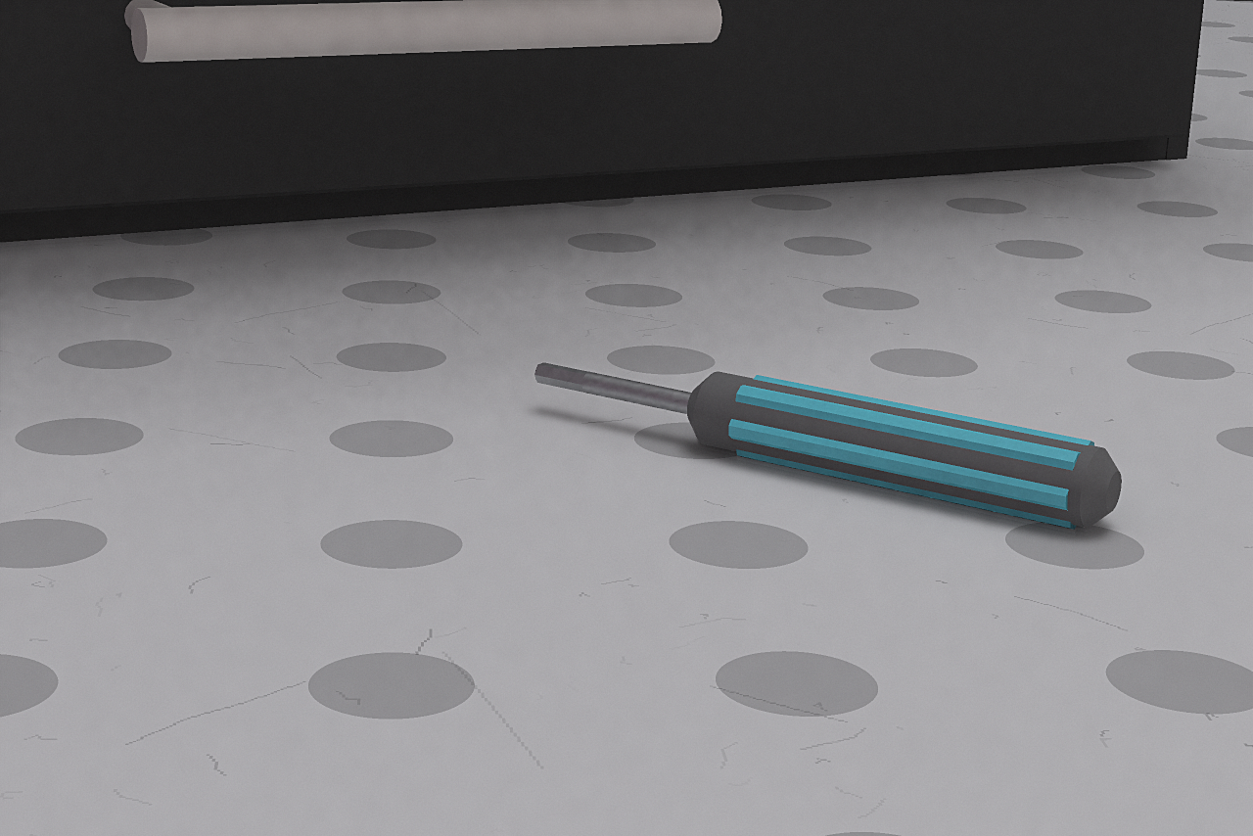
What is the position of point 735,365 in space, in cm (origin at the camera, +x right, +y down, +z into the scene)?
(2.1, -1.0, 43.1)

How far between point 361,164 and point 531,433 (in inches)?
6.44

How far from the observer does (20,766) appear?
0.844ft

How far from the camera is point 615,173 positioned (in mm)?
564

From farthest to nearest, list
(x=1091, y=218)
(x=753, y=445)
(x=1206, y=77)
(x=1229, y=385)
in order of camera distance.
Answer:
(x=1206, y=77) → (x=1091, y=218) → (x=1229, y=385) → (x=753, y=445)

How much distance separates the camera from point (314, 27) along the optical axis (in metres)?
0.48

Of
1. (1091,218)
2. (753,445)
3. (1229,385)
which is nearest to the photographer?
(753,445)

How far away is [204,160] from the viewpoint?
1.677ft

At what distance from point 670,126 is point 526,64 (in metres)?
0.04

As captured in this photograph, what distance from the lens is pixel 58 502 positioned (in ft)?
1.12

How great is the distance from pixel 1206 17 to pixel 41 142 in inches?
26.26

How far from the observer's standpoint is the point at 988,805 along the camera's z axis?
0.844 ft

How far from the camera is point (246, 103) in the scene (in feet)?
1.68

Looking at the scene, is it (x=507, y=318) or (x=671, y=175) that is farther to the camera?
(x=671, y=175)

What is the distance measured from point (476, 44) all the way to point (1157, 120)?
0.23 m

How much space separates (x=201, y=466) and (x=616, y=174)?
0.23 metres

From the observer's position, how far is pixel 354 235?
0.53m

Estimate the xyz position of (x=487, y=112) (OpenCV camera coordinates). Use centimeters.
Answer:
(-3.3, -7.2, 54.2)

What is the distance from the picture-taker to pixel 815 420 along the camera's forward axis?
36.4 cm

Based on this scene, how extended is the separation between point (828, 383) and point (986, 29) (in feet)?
0.71

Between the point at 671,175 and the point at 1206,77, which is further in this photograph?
the point at 1206,77

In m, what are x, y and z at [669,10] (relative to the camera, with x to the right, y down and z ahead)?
(0.010, -0.092, 0.518)
